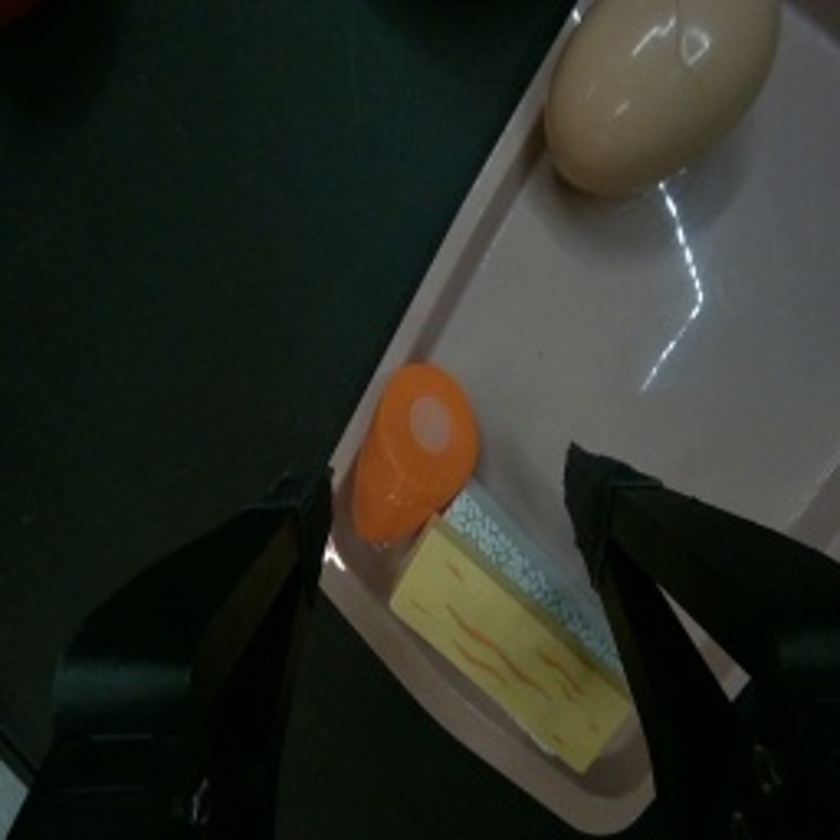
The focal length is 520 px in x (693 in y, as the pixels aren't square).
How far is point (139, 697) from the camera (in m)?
0.070
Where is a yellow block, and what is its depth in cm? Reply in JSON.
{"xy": [516, 648], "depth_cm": 16.6}
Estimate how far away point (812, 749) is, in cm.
6.7
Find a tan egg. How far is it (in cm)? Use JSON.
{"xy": [661, 83], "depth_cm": 14.2}
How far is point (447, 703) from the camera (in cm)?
19.6
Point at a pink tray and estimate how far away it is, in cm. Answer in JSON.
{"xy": [707, 362], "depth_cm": 18.9}
